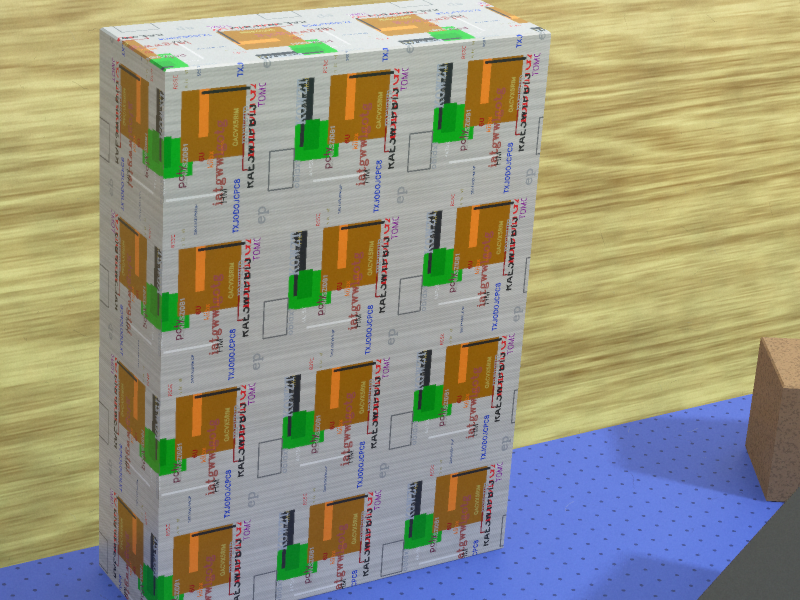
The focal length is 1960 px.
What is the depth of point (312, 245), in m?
0.73
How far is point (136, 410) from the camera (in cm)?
74.5
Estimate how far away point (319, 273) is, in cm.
73.8
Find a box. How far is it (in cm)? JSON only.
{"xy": [311, 293], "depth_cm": 74.0}
